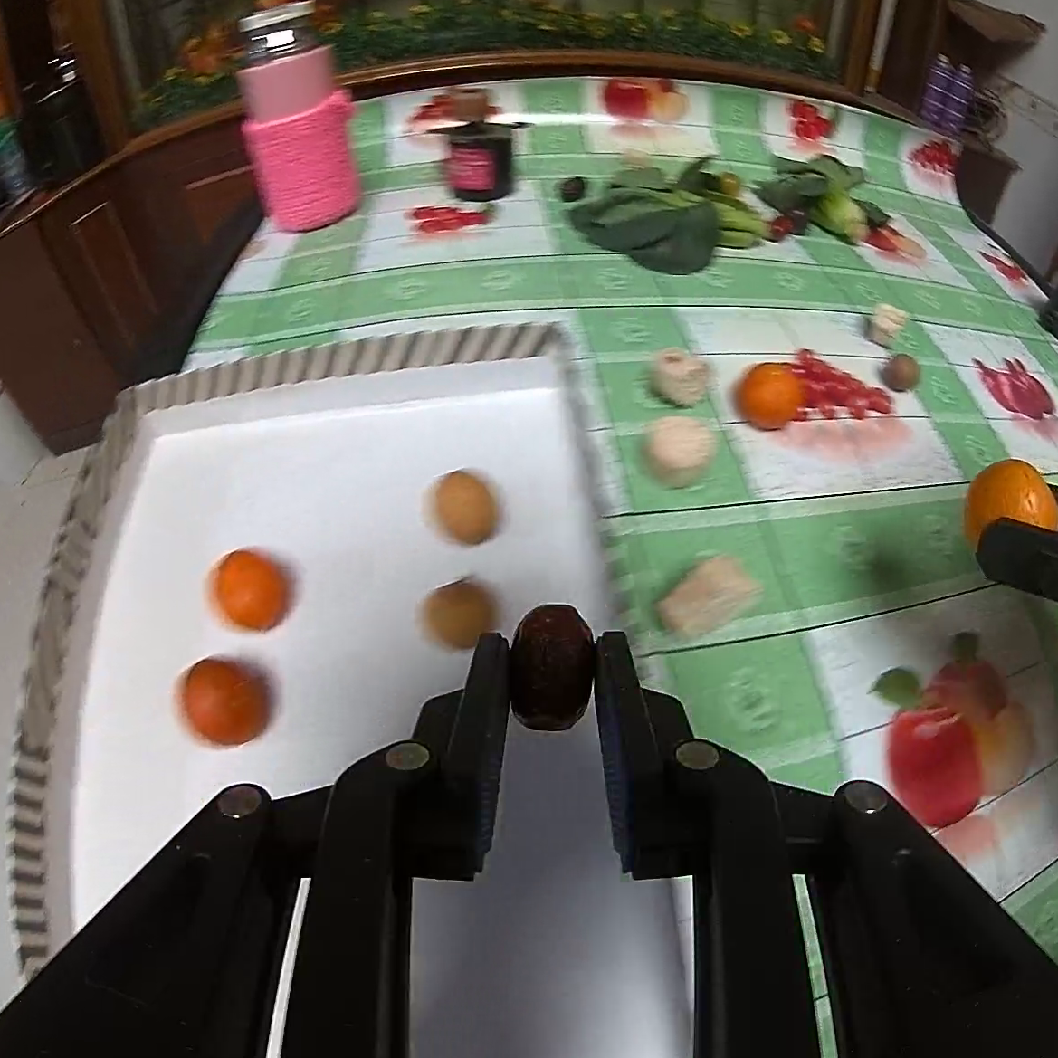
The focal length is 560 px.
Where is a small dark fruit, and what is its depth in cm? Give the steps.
Pixel: (554, 649)
Opposite edges: (552, 605), (552, 730)
Size in pixels = 730 − 605 = 125 px
Actual size ≈ 2.8 cm
Distance from the camera = focal length × actual size ÷ size in pixels = 560 × 2.8 ÷ 125 = 12.5 cm
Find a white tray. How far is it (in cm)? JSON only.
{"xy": [543, 967], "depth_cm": 12.6}
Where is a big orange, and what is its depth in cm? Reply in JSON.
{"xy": [769, 392], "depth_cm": 23.6}
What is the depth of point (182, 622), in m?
0.187
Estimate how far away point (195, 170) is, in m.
0.889
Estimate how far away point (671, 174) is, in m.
0.433
